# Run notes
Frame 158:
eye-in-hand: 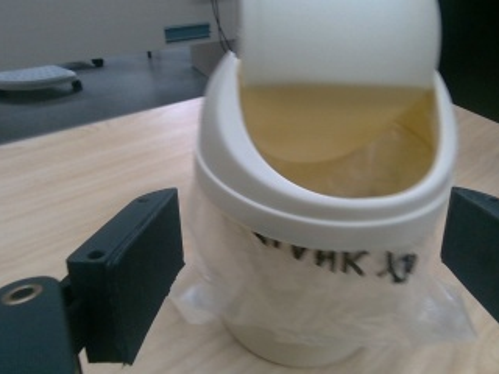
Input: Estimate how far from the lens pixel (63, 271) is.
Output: 11.0 inches
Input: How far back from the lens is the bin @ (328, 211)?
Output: 5.1 inches
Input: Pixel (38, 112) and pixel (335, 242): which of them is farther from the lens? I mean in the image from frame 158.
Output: pixel (38, 112)
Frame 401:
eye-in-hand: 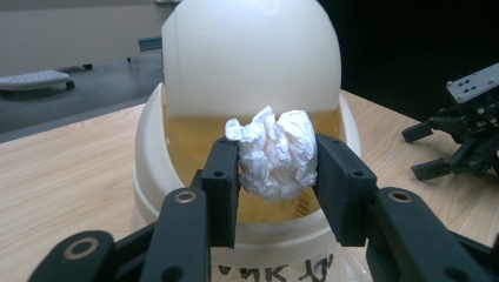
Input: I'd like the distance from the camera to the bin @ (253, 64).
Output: 4.6 inches
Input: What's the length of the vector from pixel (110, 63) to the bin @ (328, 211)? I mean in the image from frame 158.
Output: 91.4 inches
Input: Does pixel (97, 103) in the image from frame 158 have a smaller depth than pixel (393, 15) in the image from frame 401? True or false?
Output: false
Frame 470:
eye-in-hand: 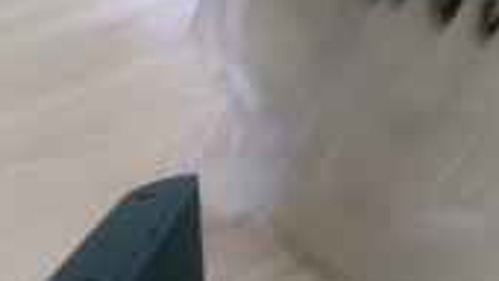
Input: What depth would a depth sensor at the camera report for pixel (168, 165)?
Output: 10.8 inches
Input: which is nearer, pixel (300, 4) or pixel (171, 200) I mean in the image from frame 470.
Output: pixel (171, 200)
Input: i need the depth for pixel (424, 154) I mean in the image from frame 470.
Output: 6.1 inches
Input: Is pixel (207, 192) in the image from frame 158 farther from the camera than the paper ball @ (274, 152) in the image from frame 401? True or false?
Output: true
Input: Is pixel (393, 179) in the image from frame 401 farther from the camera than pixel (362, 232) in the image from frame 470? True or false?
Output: true
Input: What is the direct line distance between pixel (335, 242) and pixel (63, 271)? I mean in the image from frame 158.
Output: 9.3 inches
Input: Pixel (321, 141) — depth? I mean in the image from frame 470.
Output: 6.3 inches
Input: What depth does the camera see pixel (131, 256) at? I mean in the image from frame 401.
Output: 2.5 inches
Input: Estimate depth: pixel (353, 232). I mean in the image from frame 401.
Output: 3.0 inches
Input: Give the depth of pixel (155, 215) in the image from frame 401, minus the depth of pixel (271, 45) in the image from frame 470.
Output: -1.9 inches
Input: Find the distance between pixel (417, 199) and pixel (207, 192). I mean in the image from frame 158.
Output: 3.6 inches
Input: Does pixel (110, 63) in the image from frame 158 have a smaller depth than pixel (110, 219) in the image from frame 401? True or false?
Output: false
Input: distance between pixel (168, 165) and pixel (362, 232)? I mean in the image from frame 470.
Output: 4.1 inches
